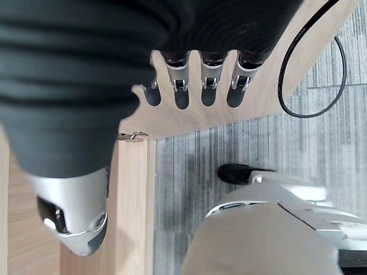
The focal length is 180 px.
Depth reading at the point at [102, 227]? I'd say 0.097 metres.
So how far is the point at [322, 250] from the point at [23, 23]? It's about 0.196 metres.
How much distance separates the camera from the point at [275, 207]? Estimated at 0.207 metres.
Which of the point at [23, 23] or the point at [207, 94] is the shorter distance from the camera? The point at [23, 23].
Give me the range from the camera to the point at [322, 250]. Approximately 0.128 metres.
